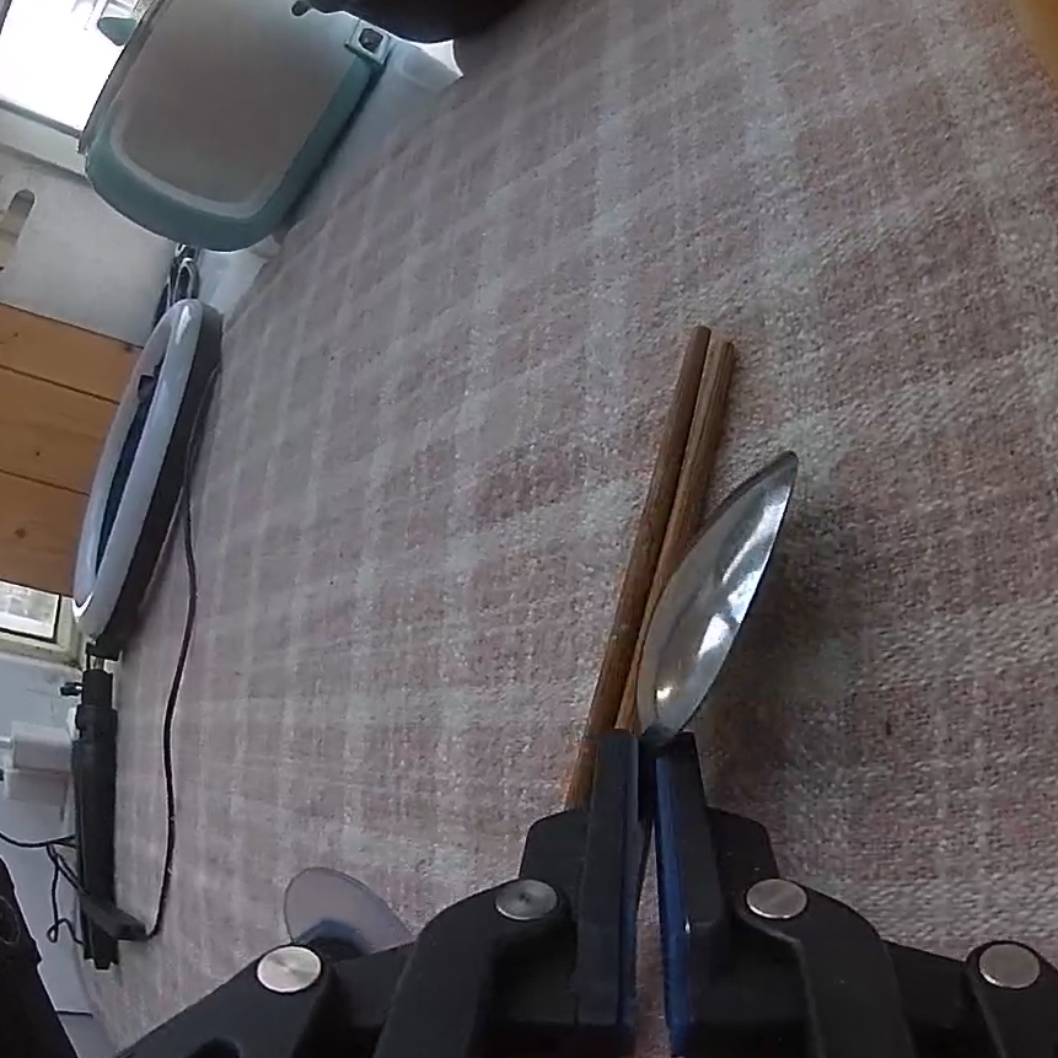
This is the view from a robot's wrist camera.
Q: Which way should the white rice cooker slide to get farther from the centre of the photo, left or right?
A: Left
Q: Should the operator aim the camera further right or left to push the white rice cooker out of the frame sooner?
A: Right
